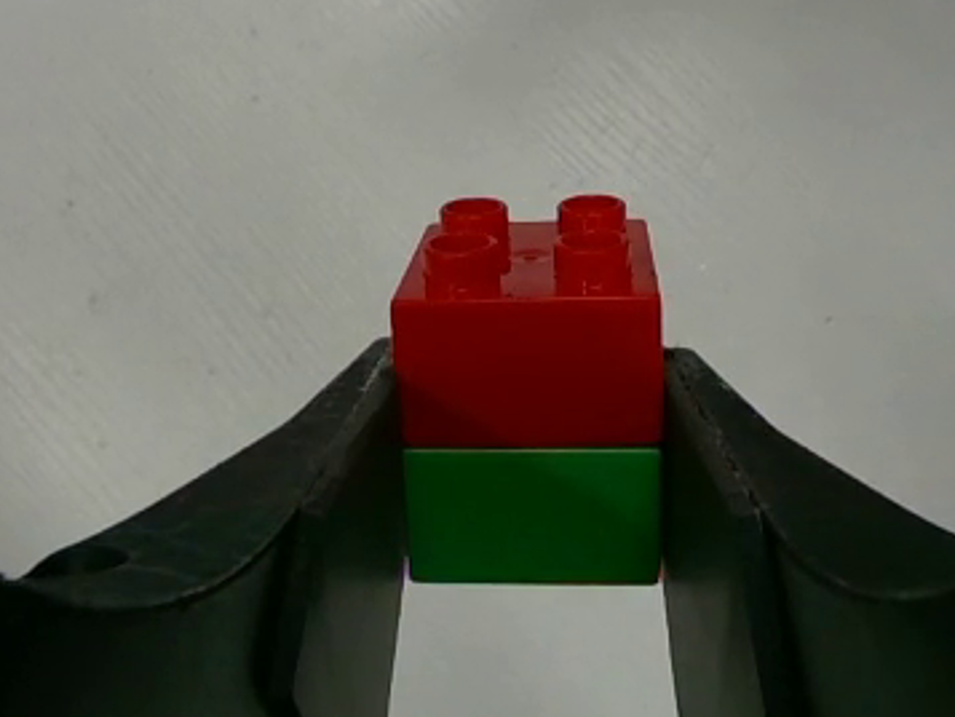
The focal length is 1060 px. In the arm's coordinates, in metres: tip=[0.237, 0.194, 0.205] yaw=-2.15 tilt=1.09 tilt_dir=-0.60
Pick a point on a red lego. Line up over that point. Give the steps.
Red lego: at (525, 322)
Spot straight below the gripper: (531, 365)
Offset right in the picture ≈ -0.001 m
Offset up in the picture ≈ 0.003 m
Picture right, in the arm's axes = (cos(yaw), sin(yaw)) = (cos(-2.15), sin(-2.15)) = (-0.547, -0.837)
Picture up, in the arm's axes = (-sin(yaw), cos(yaw)) = (0.837, -0.547)
Move = offset right × picture right + offset up × picture up = -0.001 × (-0.547, -0.837) + 0.003 × (0.837, -0.547) = (0.003, -0.001) m
Target = tip + move = (0.237, 0.194) + (0.003, -0.001) = (0.240, 0.193) m
Distance to move = √(0.003² + (-0.001)²) = 0.003 m
Lined up to begin with (within 0.02 m)? 0.003 < 0.02, so yes
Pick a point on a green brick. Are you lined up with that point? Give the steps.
Green brick: at (496, 515)
Spot straight below the gripper: (531, 365)
Offset right in the picture ≈ -0.004 m
Offset up in the picture ≈ -0.019 m
Picture right, in the arm's axes = (cos(yaw), sin(yaw)) = (cos(-2.15), sin(-2.15)) = (-0.547, -0.837)
Picture up, in the arm's axes = (-sin(yaw), cos(yaw)) = (0.837, -0.547)
Move = offset right × picture right + offset up × picture up = -0.004 × (-0.547, -0.837) + (-0.019) × (0.837, -0.547) = (-0.014, 0.014) m
Target = tip + move = (0.237, 0.194) + (-0.014, 0.014) = (0.223, 0.208) m
Distance to move = √((-0.014)² + 0.014²) = 0.01980 m
Lined up (within 0.02 m)? 0.01980 < 0.02, so yes
